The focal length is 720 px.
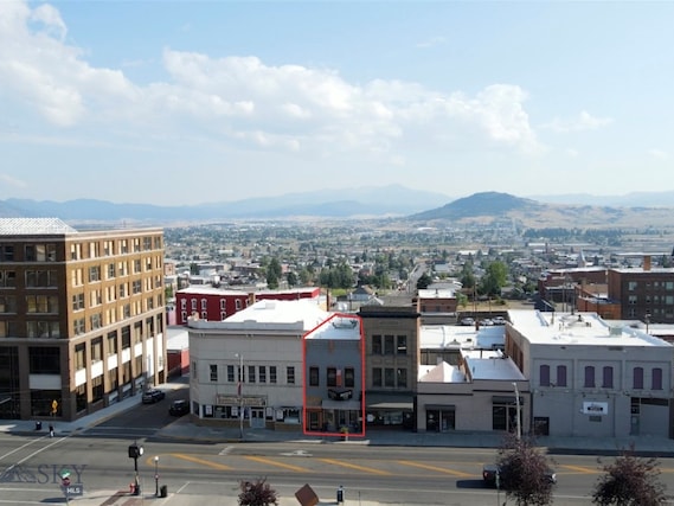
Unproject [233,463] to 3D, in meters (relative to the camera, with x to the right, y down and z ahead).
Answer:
(-7.16, 14.65, 50.02)

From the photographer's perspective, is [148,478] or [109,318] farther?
[109,318]

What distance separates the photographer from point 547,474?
1462 inches

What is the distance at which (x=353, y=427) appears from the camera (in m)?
57.9

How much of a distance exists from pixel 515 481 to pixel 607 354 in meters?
24.3

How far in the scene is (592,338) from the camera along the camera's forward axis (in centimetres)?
6032

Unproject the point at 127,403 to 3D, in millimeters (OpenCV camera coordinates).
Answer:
(-20800, 14928, 71211)

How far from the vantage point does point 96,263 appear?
223ft

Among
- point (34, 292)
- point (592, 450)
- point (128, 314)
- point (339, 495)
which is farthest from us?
point (128, 314)

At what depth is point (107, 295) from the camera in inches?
2751

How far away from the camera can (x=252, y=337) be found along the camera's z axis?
59993 millimetres

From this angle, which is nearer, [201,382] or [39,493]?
[39,493]

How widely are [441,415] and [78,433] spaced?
2986 cm

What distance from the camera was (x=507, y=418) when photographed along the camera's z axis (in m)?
57.2

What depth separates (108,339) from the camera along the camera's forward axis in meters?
69.9

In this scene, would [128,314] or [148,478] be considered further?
[128,314]

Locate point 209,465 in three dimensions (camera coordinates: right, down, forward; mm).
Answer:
(-8845, 14659, 49734)

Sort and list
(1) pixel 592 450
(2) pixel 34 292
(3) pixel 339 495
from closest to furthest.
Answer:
1. (3) pixel 339 495
2. (1) pixel 592 450
3. (2) pixel 34 292

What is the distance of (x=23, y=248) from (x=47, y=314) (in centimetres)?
621

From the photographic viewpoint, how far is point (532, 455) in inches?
1427

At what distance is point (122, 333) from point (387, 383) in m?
29.7

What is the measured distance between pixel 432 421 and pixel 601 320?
80.1ft

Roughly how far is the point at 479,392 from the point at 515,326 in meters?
12.1
